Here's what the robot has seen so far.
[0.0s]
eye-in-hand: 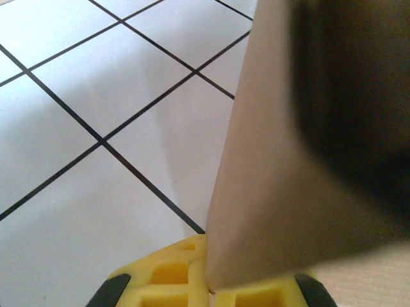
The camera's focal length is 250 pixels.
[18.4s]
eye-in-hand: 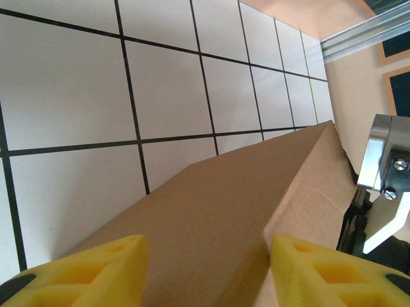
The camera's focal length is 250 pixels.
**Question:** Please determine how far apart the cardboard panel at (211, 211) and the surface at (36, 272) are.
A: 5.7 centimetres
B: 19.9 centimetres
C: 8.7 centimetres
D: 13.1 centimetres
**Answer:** C

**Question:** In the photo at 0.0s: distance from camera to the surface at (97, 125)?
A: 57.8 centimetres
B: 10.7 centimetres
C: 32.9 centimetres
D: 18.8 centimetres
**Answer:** D

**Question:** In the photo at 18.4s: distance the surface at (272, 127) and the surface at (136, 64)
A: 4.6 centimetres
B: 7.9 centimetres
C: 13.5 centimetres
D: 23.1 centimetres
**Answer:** D

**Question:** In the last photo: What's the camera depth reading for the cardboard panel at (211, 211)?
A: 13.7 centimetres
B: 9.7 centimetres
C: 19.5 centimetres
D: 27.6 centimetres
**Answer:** A

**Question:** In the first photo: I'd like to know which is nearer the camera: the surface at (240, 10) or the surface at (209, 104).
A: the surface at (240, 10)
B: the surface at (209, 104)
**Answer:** B

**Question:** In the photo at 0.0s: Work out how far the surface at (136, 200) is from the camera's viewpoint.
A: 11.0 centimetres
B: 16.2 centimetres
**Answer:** B

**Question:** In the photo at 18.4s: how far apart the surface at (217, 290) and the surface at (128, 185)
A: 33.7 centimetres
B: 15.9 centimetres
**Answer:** B

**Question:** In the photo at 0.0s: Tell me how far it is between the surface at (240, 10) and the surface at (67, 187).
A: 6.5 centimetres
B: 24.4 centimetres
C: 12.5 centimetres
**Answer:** B

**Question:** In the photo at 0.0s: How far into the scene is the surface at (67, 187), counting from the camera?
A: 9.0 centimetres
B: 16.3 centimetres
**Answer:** B

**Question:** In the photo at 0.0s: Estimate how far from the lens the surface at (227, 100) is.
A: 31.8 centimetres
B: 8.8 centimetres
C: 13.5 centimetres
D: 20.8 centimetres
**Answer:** D

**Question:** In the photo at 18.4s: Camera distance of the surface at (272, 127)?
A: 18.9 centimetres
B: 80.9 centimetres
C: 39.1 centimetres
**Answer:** C

